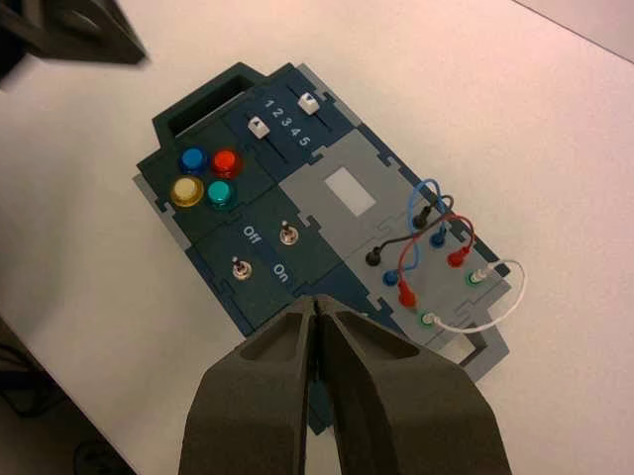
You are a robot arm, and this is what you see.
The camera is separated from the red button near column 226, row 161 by 0.404 meters.
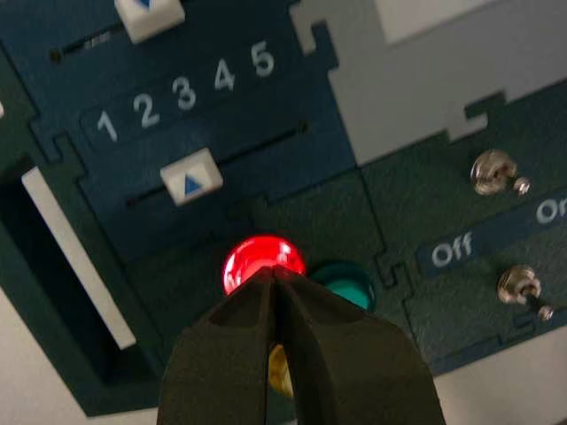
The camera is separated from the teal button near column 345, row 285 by 0.154 meters.
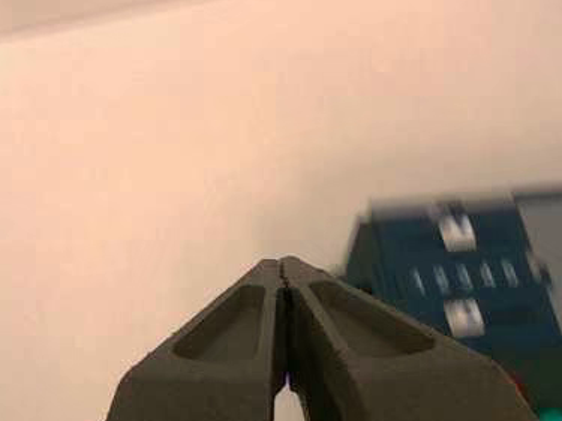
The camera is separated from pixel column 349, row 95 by 0.599 meters.
